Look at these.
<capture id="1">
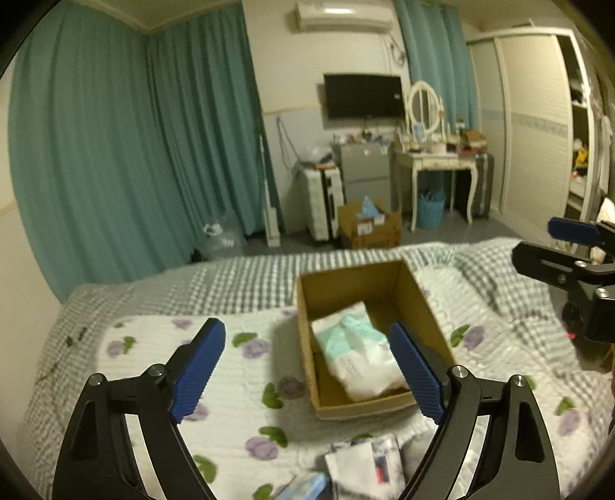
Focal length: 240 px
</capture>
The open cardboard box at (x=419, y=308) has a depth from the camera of 0.33 m.
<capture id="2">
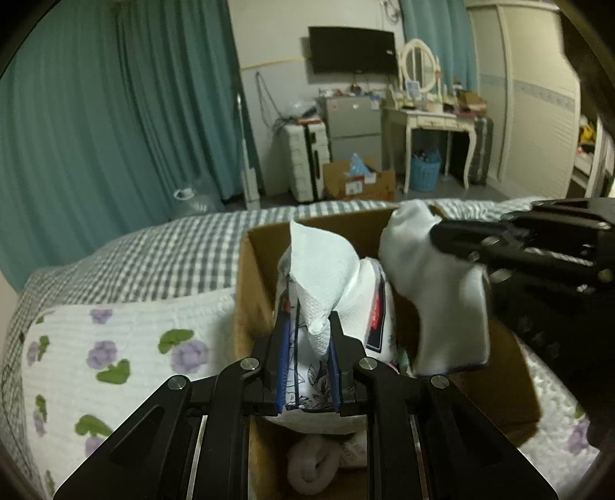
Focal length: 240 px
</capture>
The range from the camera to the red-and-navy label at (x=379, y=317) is 0.14 m.
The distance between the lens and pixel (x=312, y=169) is 1.57 m.
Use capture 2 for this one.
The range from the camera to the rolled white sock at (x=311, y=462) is 0.12 m.
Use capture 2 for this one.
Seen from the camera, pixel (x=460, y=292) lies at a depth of 0.12 m.
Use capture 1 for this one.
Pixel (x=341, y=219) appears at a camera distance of 1.79 m.
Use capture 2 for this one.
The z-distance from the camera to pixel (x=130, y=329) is 0.23 m.
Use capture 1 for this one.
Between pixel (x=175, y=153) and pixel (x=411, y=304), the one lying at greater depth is pixel (x=175, y=153).
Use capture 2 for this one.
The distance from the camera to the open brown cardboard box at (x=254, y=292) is 0.19 m.
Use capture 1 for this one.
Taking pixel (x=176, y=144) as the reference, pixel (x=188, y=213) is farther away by 0.31 m.
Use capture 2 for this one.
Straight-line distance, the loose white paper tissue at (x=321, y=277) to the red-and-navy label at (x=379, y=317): 0.05 m.
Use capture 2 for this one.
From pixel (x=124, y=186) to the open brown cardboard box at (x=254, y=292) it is 1.64 m.
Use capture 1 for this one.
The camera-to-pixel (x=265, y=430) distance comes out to 0.28 m.
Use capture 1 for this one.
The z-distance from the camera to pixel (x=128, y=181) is 1.18 m.
